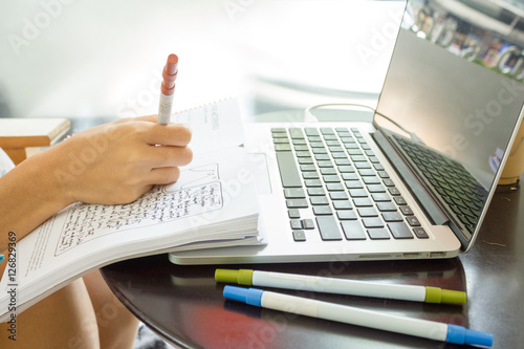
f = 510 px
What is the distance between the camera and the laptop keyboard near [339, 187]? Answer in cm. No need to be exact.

around 47 centimetres

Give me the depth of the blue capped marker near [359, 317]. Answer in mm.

around 338 millimetres

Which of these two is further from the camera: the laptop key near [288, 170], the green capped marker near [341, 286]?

the laptop key

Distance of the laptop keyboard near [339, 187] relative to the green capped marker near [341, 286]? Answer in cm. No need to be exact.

around 13 centimetres

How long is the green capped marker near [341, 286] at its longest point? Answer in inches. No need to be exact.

around 7 inches

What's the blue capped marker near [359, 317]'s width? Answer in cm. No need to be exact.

around 1 centimetre

